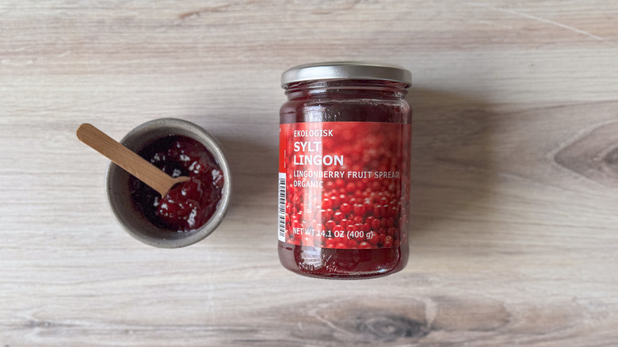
Is the separation between the red jar label @ 344,184 and the camera under 60 cm? Yep.
Distance of the red jar label @ 344,184 relative to the wooden spoon @ 127,159 in centimetres? Just about 12.4 cm.
What's the depth of the small ceramic bowl @ 123,188 in this frame in centimetres? That's 37.1 cm.
Next, the distance between the jar of lingonberry jam @ 345,170 and the small ceramic bowl @ 123,188. Answer in centimetres. About 13.3 cm.
